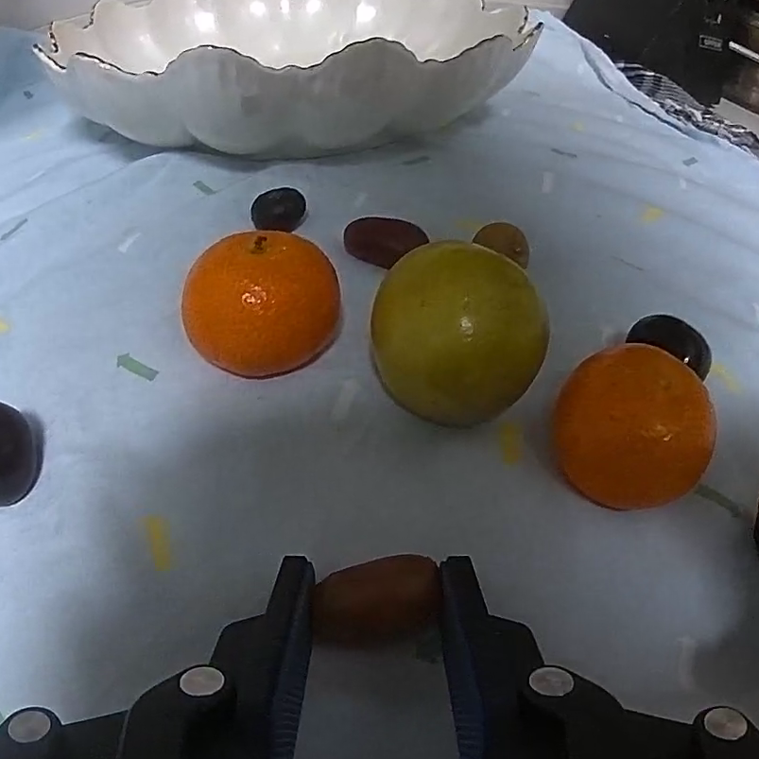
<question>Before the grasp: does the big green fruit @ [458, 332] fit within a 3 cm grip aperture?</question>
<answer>No</answer>
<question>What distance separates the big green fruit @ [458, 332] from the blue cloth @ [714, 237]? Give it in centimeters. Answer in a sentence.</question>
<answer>The distance separating the big green fruit @ [458, 332] and the blue cloth is roughly 19.8 cm.</answer>
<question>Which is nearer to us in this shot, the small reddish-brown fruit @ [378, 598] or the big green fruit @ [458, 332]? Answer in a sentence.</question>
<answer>Depth-wise, of the small reddish-brown fruit @ [378, 598] and the big green fruit @ [458, 332], the nearer is the small reddish-brown fruit.</answer>
